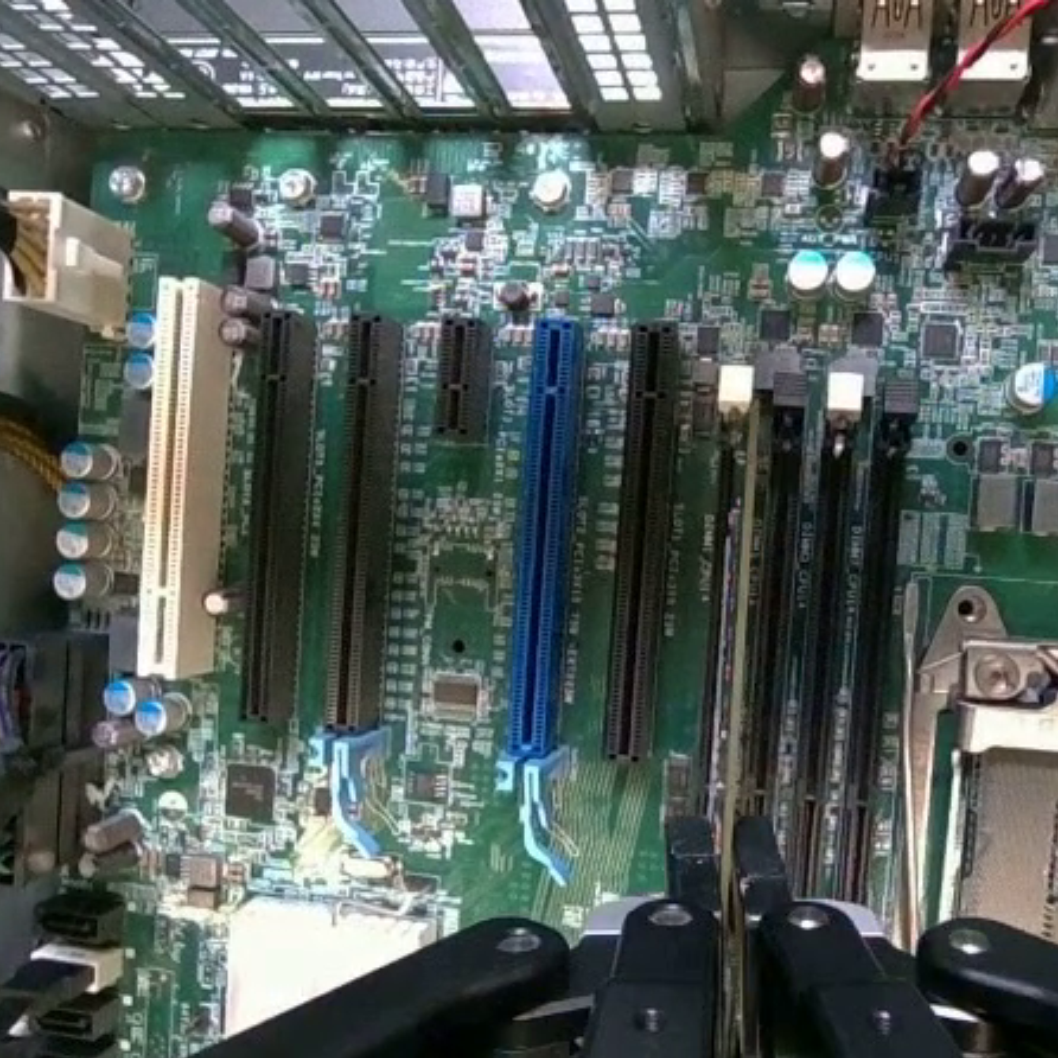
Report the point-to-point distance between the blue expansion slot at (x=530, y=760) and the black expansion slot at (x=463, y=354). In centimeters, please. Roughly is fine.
8 centimeters
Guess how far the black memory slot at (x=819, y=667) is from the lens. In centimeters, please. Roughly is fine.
19 centimeters
